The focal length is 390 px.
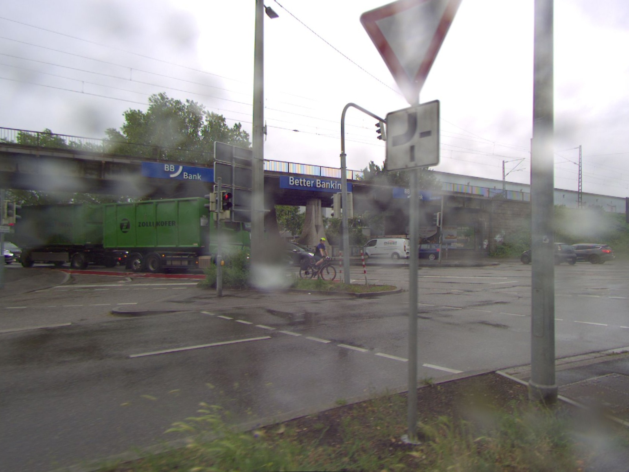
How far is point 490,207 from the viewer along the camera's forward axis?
42815 millimetres

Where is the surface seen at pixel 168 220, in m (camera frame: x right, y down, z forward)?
(-7.68, -0.76, 20.32)

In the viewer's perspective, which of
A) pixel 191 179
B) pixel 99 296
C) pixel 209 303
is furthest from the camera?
pixel 191 179

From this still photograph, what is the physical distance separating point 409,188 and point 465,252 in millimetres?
42813

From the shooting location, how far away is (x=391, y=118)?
9.03 ft

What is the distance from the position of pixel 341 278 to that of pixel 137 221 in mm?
13559

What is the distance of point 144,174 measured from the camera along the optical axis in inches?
997

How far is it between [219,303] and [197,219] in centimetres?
1086

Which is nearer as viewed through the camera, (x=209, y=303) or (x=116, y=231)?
(x=209, y=303)

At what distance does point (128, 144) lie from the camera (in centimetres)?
5386

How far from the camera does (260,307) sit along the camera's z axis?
1355 centimetres

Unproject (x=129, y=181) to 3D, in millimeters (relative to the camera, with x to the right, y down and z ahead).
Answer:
(-12611, -3547, 26474)

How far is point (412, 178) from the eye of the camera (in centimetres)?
263

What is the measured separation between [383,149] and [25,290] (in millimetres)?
14426

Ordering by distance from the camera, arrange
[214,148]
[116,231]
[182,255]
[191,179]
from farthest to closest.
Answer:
[191,179] → [116,231] → [182,255] → [214,148]

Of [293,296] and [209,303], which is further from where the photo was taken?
[293,296]

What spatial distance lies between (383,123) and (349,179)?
30.0 meters

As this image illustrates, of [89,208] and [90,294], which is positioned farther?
[89,208]

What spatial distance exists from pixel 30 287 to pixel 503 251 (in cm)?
4103

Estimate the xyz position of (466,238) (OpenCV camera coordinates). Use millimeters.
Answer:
(16806, 243, 42828)

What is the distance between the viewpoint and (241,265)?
13760 mm

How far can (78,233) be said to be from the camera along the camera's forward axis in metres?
23.2

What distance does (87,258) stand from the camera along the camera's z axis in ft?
77.5
